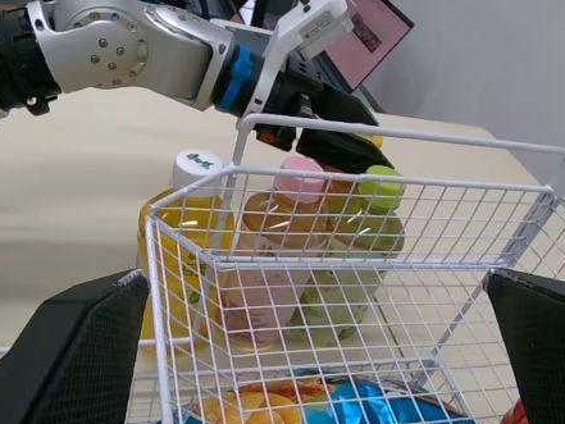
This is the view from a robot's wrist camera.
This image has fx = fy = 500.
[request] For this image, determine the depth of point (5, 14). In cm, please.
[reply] 31.6 centimetres
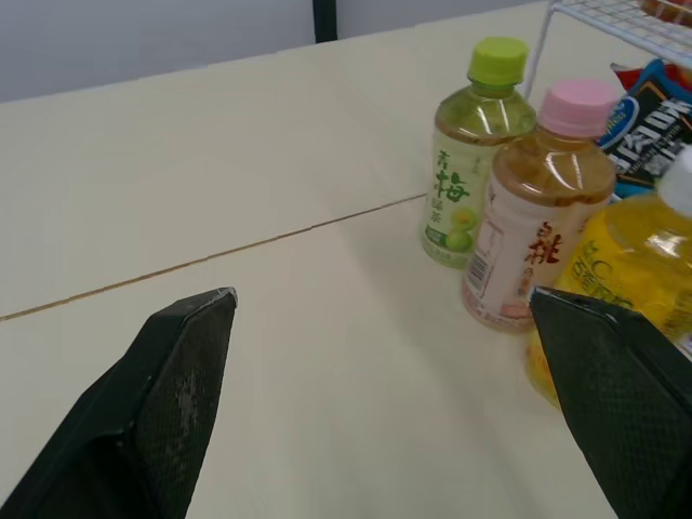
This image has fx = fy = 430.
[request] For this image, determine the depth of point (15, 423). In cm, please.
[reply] 26.6 centimetres
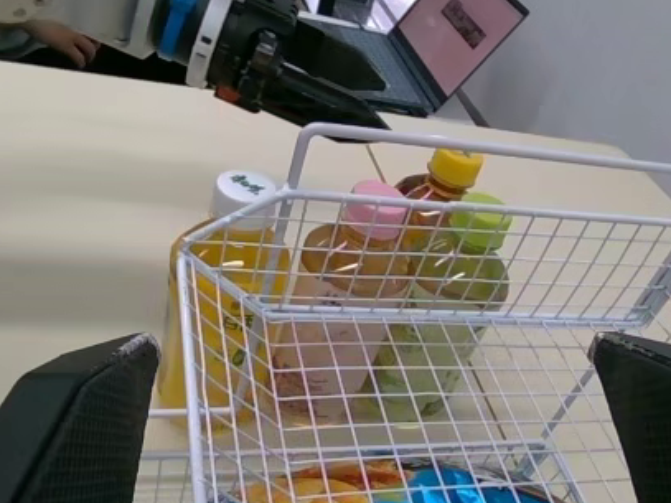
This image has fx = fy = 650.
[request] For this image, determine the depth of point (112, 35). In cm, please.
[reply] 36.2 centimetres
